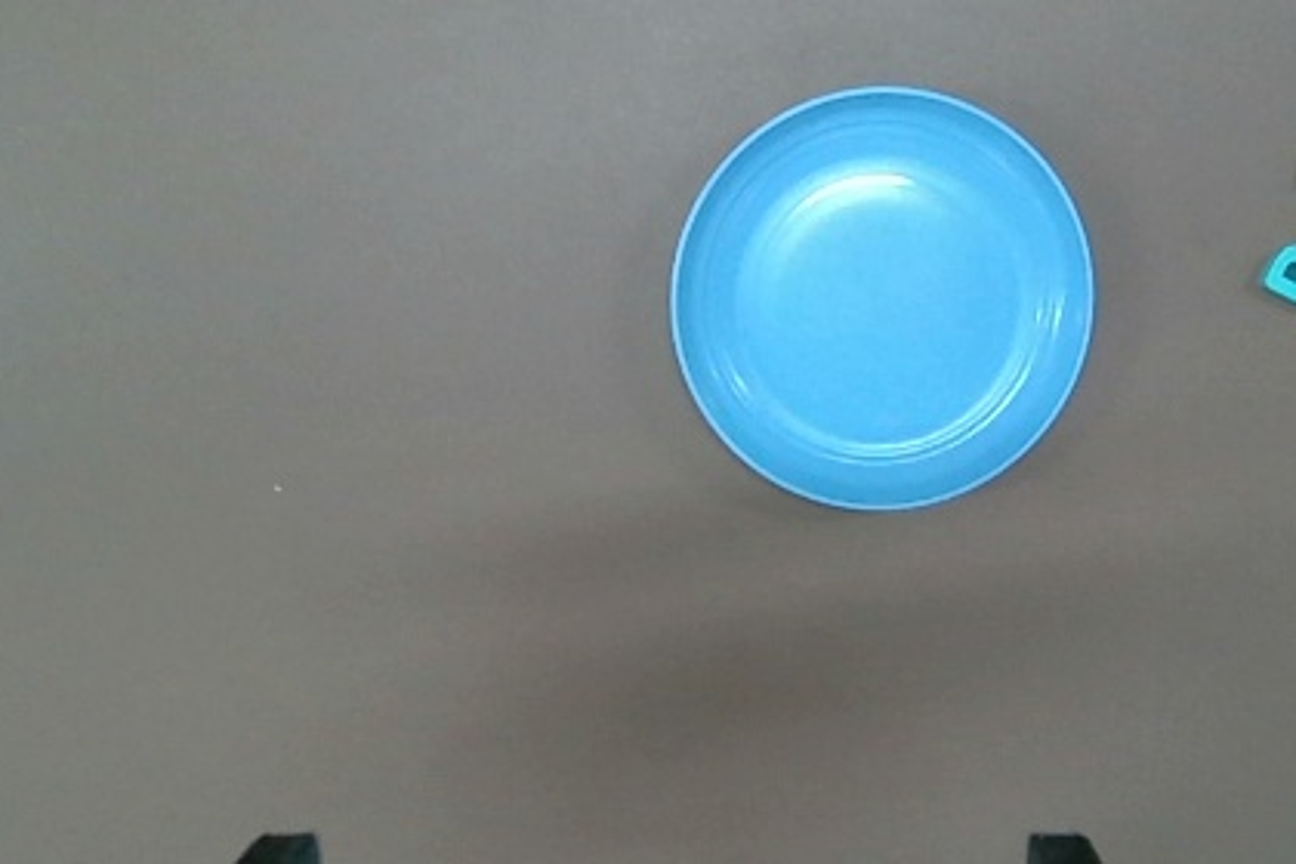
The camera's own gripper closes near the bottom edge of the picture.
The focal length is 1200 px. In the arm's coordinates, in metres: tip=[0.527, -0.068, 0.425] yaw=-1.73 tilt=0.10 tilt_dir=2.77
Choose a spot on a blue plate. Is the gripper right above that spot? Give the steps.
Blue plate: at (884, 270)
Going straight down, the gripper lands at: (749, 376)
Gap right in the image ~ 0.065 m
Gap up in the image ~ 0.050 m
Image right, in the arm's axes = (cos(yaw), sin(yaw)) = (cos(-1.73), sin(-1.73)) = (-0.159, -0.987)
Image up, in the arm's axes = (-sin(yaw), cos(yaw)) = (0.987, -0.159)
Move = gap right * image right + gap up * image up = 0.065 * (-0.159, -0.987) + 0.050 * (0.987, -0.159) = (0.039, -0.072) m
Goal = tip + move = (0.527, -0.068) + (0.039, -0.072) = (0.566, -0.140) m
Distance to move = sqrt(0.039**2 + (-0.072)**2) = 0.082 m
Lined up (within 0.02 m)? 0.082 >= 0.02, so no
